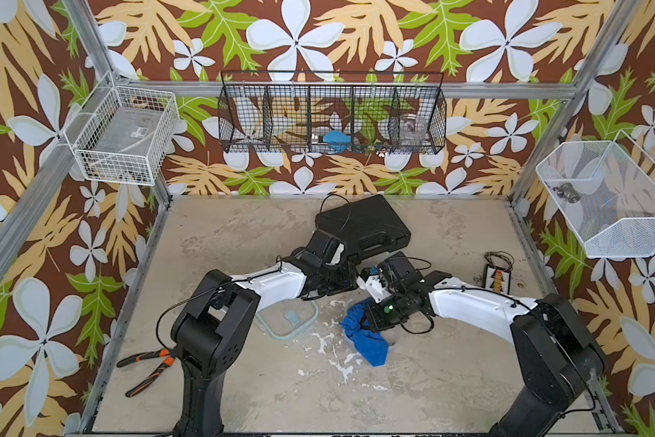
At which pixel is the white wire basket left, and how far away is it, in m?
(127, 134), 0.870 m
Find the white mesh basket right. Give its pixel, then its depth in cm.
(626, 206), 80.7 cm
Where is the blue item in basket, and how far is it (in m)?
(337, 140), 0.956 m
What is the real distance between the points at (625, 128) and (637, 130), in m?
0.035
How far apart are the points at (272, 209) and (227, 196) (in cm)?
18.5
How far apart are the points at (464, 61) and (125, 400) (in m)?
1.140
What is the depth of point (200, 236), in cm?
112.8
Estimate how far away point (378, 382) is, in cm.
85.6
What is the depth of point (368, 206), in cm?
114.2
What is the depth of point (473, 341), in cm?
92.5
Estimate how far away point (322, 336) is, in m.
0.924
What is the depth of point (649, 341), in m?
0.743
